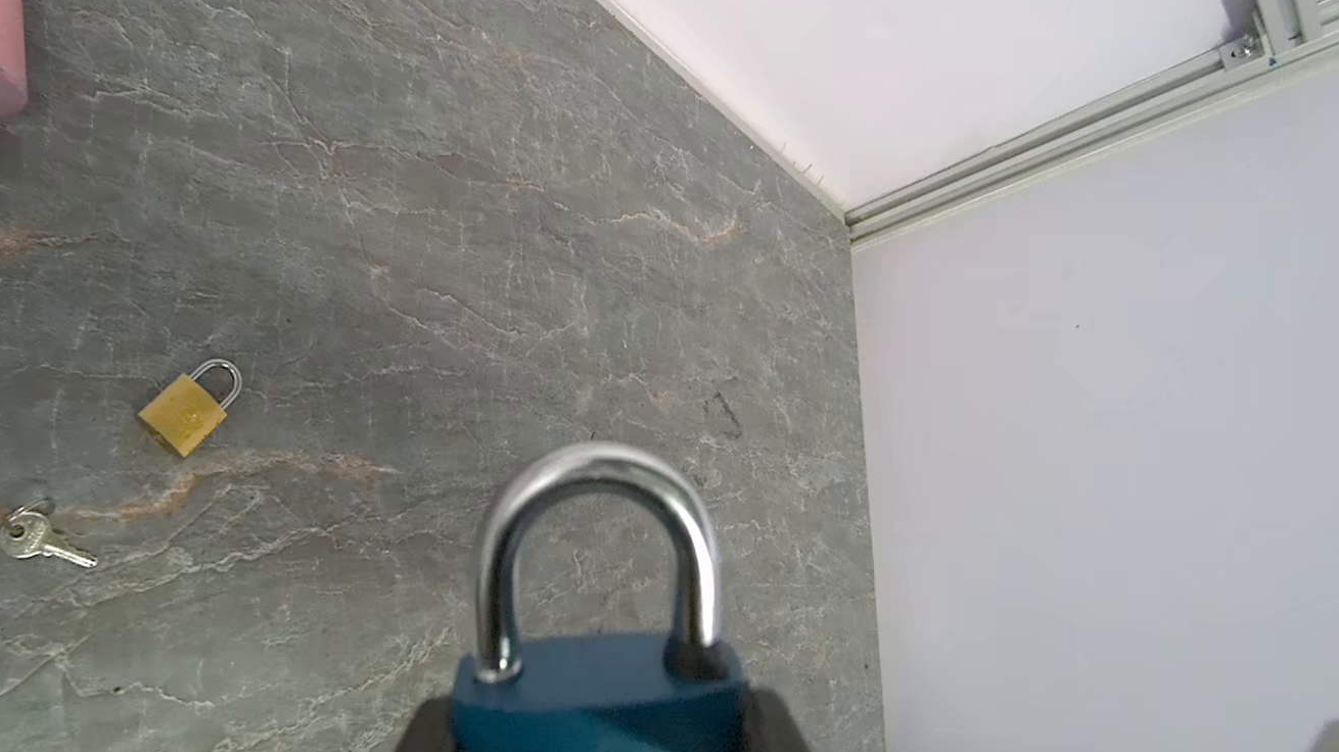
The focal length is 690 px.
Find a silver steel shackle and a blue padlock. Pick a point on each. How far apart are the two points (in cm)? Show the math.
Silver steel shackle: at (588, 466), depth ≈ 8.6 cm
Blue padlock: at (602, 721), depth ≈ 7.9 cm
Gap in the image plane ≈ 2.6 cm
Depth gap = 8.6 − 7.9 = 0.7 cm
Distance = √(gap in the image plane² + depth gap²) = √(2.6² + 0.7²) = 2.7 cm
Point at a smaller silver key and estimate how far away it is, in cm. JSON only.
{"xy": [30, 538], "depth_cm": 25.6}
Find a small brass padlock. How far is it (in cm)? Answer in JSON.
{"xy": [186, 411], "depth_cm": 29.1}
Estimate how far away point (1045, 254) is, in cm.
68.9
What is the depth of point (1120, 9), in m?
0.598
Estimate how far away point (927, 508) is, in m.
0.674
